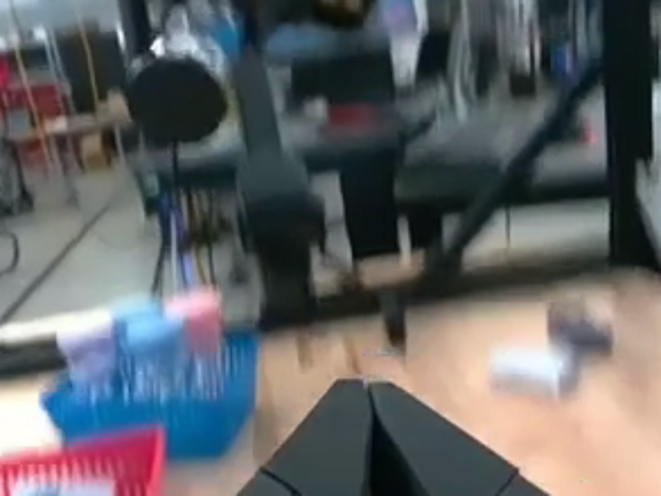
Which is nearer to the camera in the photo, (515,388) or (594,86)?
(515,388)

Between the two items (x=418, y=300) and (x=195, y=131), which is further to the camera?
(x=418, y=300)

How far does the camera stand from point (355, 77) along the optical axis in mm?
1301

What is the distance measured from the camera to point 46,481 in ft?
1.478

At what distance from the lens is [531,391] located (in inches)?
21.43

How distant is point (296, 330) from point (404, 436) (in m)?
0.632

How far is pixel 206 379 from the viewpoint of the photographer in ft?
1.772

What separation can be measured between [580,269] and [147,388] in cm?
46.2

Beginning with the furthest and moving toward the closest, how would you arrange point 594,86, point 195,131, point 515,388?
1. point 594,86
2. point 515,388
3. point 195,131

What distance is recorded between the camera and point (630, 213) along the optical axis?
746 mm

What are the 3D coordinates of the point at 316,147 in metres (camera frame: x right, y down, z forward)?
(-0.021, -0.142, 1.049)

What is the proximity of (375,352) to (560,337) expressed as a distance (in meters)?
0.156

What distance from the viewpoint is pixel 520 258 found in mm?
789

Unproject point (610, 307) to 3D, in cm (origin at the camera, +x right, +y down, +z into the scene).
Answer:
(25.3, 5.5, 67.2)

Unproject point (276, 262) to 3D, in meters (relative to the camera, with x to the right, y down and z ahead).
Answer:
(-0.055, 0.015, 0.737)

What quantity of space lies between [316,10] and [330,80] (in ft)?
2.758

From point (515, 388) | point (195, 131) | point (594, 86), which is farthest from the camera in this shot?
point (594, 86)

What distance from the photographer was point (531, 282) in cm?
75.2

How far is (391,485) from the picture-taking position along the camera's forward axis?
3.28 inches

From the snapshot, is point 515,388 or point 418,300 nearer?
point 515,388

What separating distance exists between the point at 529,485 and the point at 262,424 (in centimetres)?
49.2

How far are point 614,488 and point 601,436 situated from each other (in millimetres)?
55

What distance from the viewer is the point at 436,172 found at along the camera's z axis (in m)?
1.029
